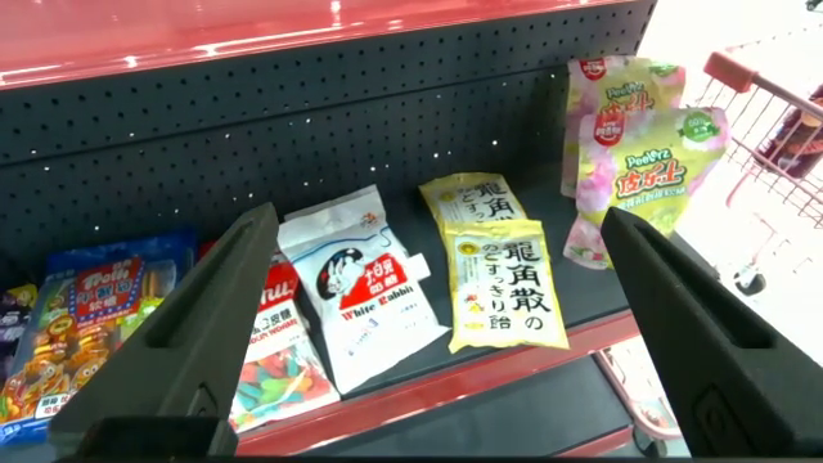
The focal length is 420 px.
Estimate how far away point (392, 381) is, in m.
0.46
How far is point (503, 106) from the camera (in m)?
0.60
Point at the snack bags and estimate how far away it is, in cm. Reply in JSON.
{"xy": [500, 278], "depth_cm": 51.7}
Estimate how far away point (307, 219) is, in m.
0.53
